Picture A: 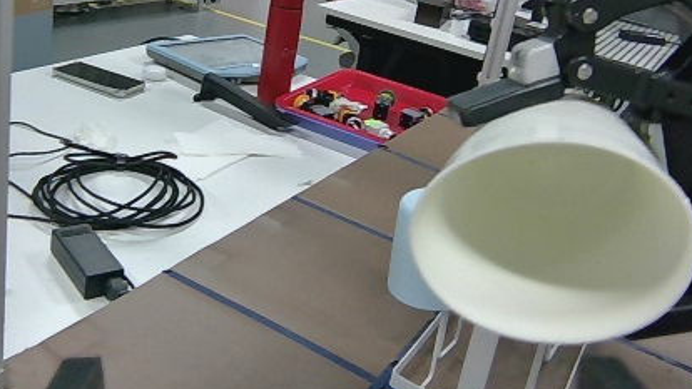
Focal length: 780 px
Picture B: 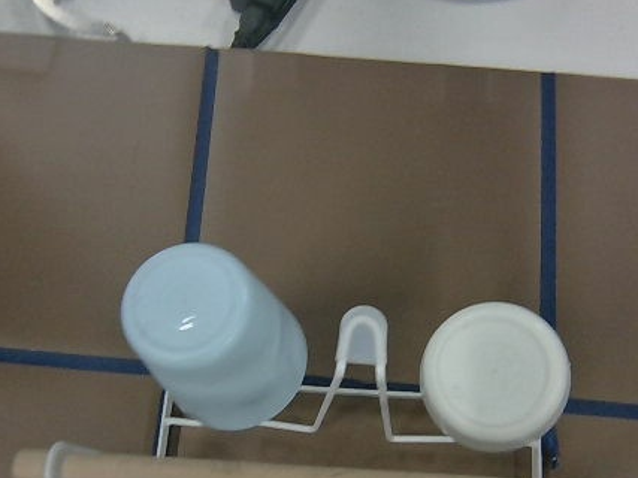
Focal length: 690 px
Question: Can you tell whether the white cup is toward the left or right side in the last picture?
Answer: left

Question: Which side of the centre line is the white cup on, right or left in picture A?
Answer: right

